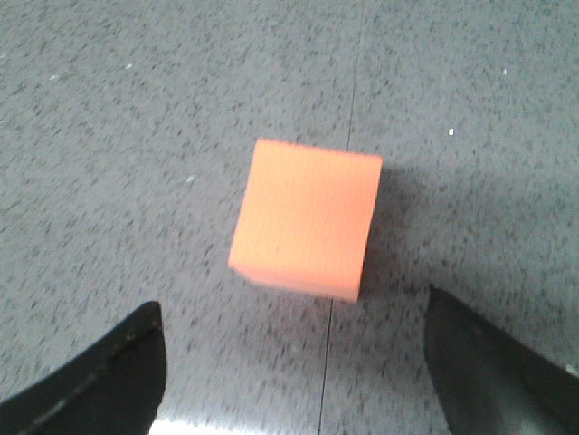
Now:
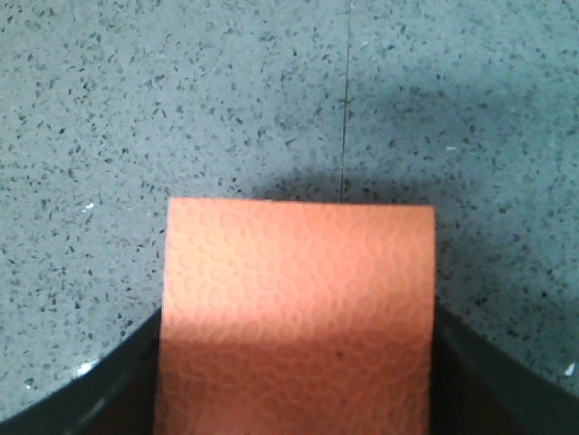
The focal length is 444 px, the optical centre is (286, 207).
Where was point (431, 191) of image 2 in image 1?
[399, 177]
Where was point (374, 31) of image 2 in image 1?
[368, 84]
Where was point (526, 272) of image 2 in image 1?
[455, 226]
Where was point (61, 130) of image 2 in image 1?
[178, 133]
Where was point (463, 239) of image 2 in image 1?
[417, 205]
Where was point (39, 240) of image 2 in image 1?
[159, 195]
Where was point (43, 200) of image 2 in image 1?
[164, 172]
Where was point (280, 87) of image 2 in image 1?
[311, 114]
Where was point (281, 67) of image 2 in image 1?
[312, 102]
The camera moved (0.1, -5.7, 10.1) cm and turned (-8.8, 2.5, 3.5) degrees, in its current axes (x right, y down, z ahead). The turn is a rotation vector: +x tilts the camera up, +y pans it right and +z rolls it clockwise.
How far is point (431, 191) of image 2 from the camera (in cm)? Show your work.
In image 1: (399, 177)
Lens distortion: small
With the camera's turn undone = (399, 177) rotated by (8.8, -2.5, -3.5) degrees = (377, 101)
Shift in y = 101 - 191 = -90 px
Pixels from centre = 101 - 207 = -106 px
Depth = (focal length × move down - pixels from centre × move ahead) / shift = (444 × (-5.7) - (-106) × 10.1) / (-90) = (-2530.8 - (-1070.6)) / (-90) = -1460.2 / (-90) = 16.2 cm
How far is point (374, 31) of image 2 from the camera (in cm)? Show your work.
In image 1: (368, 84)
Lens distortion: small
With the camera's turn undone = (368, 84) rotated by (8.8, -2.5, -3.5) degrees = (342, 3)
Shift in x = 342 - 374 = -32 px
Pixels from centre = 342 - 286 = 56 px
Depth = (focal length × move right - pixels from centre × move ahead) / shift = (444 × 0.1 - 56 × 10.1) / (-32) = (44.4 - 565.6) / (-32) = -521.2 / (-32) = 16.3 cm
